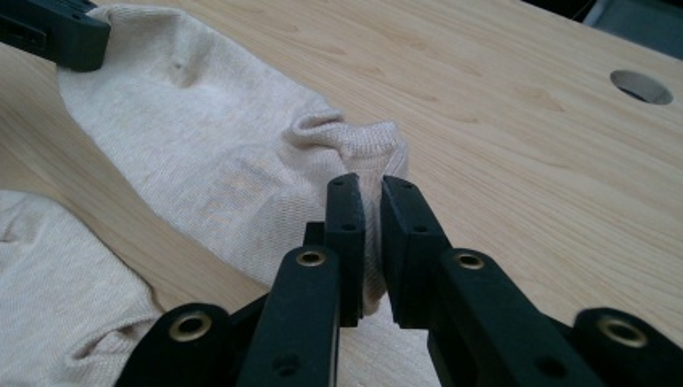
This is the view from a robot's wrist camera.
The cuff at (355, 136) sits 11.4 centimetres from the camera.
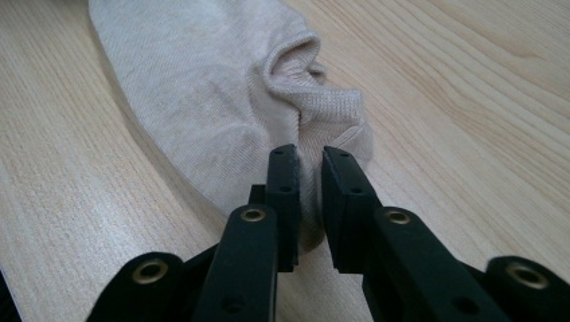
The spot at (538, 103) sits 15.2 centimetres from the camera.
